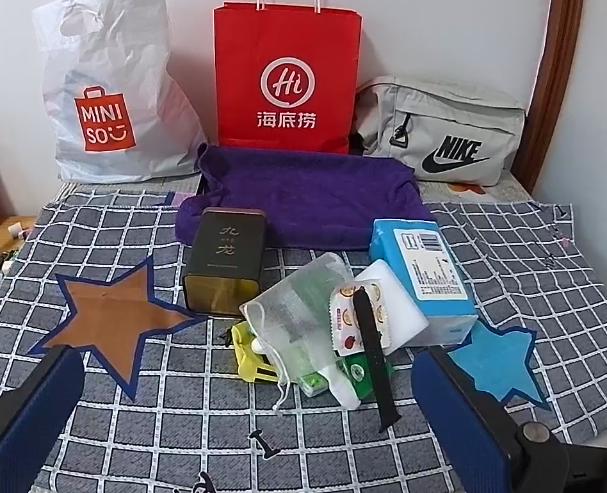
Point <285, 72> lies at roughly 57.2 cm from the camera.
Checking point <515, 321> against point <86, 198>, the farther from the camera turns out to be point <86, 198>.
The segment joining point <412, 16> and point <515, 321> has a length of 56.5 cm.
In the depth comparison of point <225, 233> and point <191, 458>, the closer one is point <191, 458>.
